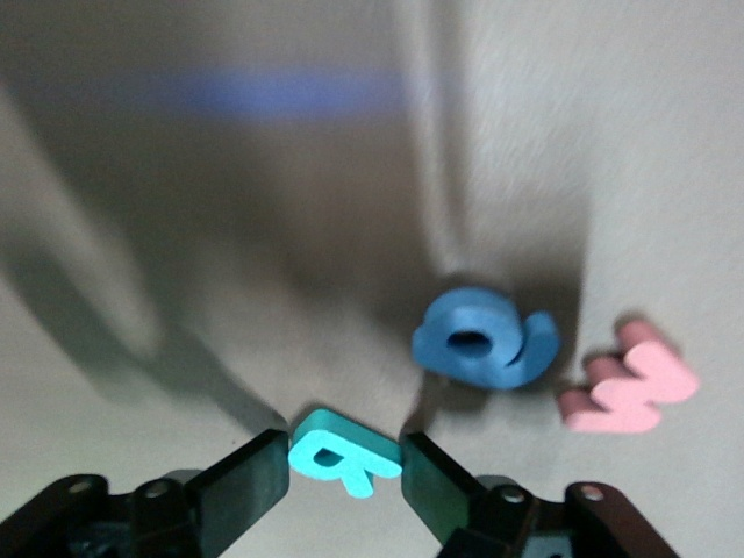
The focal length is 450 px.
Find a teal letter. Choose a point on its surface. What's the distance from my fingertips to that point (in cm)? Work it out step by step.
Where the fingertips would meet: at (347, 454), depth ≈ 16.4 cm
Teal letter: at (343, 452), depth ≈ 13.7 cm
Forward = object depth − fingertip depth = 13.7 − 16.4 = -2.7 cm
Right of the fingertips ≈ 0.1 cm
Down from the fingertips ≈ -1.1 cm
Straight-line distance = √(forward² + right² + down²) = √((-2.7)² + 0.1² + (-1.1)²) = 2.9 cm
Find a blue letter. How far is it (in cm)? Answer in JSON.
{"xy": [485, 341], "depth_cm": 11.3}
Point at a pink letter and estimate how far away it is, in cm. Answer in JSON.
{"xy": [628, 387], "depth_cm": 11.4}
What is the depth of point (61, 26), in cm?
8.0
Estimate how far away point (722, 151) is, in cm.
8.6
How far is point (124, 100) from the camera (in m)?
0.088
